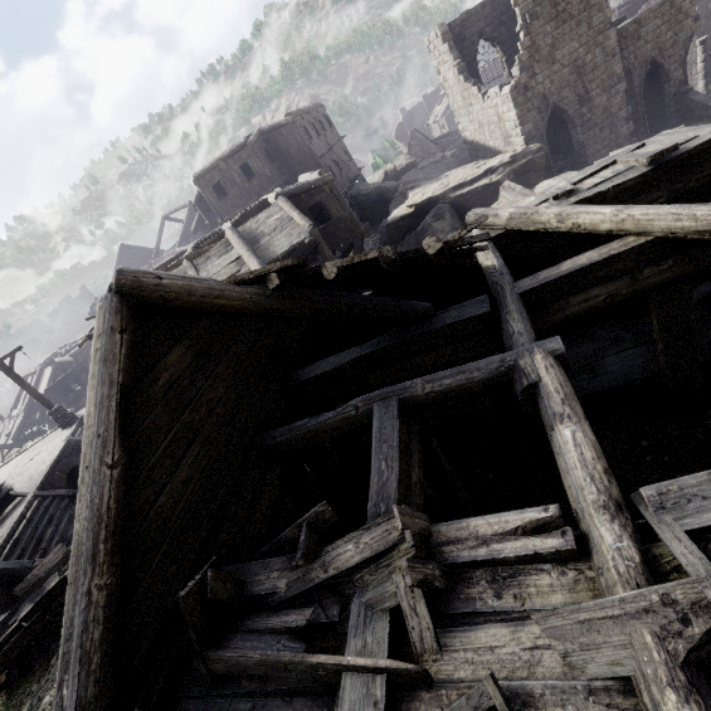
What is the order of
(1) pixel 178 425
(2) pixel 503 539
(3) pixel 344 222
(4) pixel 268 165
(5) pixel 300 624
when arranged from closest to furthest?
(2) pixel 503 539
(5) pixel 300 624
(1) pixel 178 425
(3) pixel 344 222
(4) pixel 268 165

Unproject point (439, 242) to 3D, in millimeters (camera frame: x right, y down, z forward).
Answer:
(1053, -1413, 4952)

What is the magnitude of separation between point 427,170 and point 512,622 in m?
26.6

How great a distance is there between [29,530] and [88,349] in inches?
864

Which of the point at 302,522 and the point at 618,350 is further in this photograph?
the point at 618,350

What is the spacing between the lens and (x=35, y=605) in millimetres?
10864

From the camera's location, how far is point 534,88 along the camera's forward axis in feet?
62.5

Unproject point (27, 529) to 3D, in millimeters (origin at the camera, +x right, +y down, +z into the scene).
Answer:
(-12072, 6369, 15196)

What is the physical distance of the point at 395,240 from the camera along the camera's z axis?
21.2 metres

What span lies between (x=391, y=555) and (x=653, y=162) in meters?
8.15

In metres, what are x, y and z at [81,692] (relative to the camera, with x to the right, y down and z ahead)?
(-2.30, 2.83, 3.50)

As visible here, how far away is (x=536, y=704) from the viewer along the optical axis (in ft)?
8.60

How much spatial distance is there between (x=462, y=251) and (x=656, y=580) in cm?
492

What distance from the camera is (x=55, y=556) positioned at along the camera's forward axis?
12.6 metres

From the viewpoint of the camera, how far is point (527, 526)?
133 inches

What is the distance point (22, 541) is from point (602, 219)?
1968cm

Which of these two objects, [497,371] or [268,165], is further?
[268,165]

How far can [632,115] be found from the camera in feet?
71.7

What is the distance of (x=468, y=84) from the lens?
2130 centimetres

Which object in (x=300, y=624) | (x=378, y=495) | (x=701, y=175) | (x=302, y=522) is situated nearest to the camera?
(x=300, y=624)

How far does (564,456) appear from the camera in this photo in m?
3.65

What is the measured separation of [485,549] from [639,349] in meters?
6.65

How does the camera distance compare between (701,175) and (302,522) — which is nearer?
(302,522)
